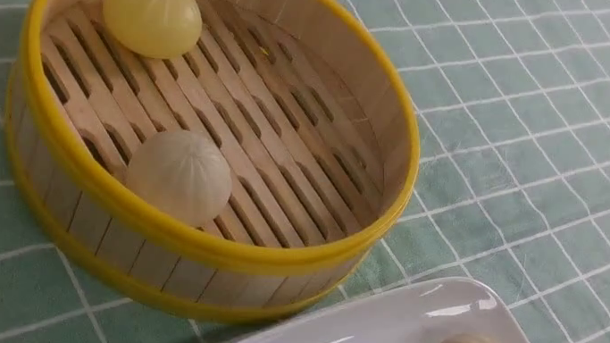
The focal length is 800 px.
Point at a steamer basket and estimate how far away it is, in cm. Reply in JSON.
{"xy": [284, 85], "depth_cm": 49.0}
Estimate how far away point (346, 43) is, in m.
0.505
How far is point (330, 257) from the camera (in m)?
0.385
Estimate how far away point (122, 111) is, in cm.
42.6
